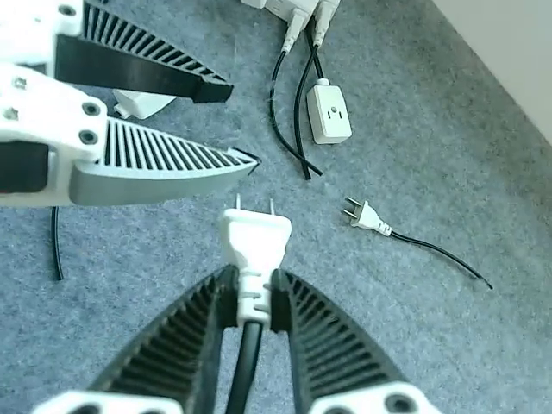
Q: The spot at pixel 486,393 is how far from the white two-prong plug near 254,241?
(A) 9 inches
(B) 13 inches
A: B
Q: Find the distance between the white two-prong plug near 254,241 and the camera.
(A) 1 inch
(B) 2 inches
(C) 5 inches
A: C
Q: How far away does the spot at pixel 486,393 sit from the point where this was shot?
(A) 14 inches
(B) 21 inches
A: A
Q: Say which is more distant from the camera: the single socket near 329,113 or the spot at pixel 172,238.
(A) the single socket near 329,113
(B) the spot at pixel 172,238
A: A
